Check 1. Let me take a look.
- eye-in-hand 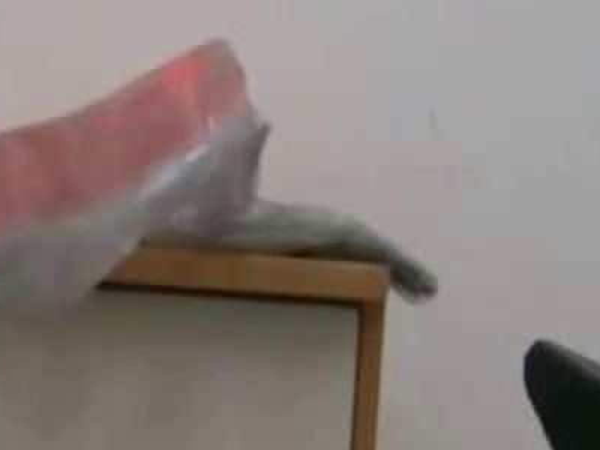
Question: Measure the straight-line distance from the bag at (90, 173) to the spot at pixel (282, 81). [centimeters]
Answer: 48.6

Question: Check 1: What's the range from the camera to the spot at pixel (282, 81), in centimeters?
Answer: 73.5

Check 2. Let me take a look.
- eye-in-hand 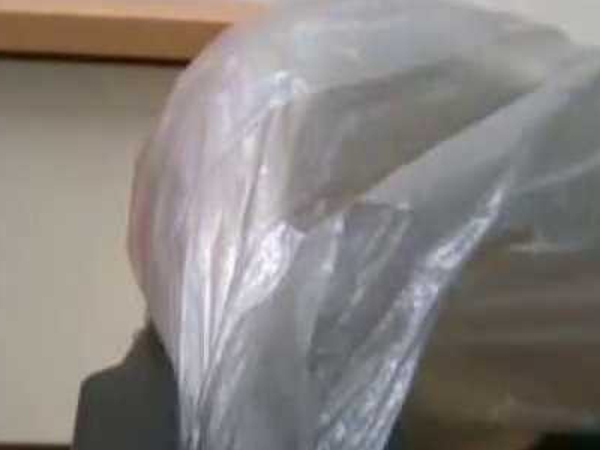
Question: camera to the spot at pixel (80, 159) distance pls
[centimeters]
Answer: 33.4

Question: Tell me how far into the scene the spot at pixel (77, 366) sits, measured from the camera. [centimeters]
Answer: 35.3

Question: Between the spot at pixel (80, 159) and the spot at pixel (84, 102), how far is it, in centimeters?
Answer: 2.0

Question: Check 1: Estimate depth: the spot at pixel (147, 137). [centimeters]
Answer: 26.9

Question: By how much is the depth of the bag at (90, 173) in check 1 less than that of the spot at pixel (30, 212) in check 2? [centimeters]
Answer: 7.3

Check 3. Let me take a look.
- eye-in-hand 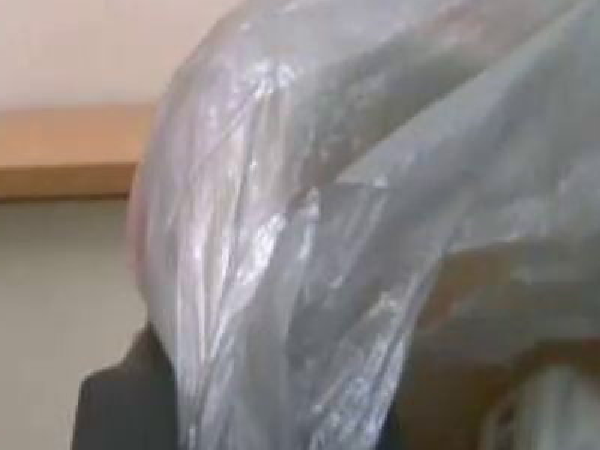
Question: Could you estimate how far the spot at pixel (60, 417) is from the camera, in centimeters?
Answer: 39.8

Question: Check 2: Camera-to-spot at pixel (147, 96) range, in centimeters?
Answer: 33.4

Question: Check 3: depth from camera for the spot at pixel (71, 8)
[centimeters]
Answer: 69.0

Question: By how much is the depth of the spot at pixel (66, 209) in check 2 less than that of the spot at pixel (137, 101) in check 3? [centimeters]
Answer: 37.2

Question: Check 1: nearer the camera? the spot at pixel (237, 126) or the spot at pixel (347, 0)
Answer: spot at pixel (237, 126)

